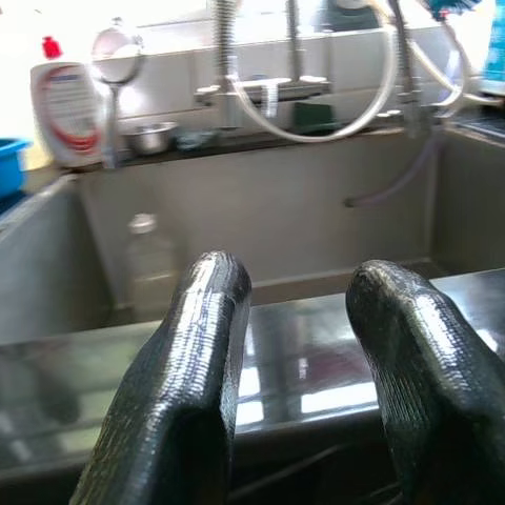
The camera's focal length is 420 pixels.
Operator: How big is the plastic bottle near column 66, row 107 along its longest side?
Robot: 0.161 meters
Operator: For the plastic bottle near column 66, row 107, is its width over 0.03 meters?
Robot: yes
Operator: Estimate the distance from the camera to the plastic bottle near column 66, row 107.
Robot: 0.545 meters
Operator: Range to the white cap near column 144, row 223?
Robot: 0.547 meters
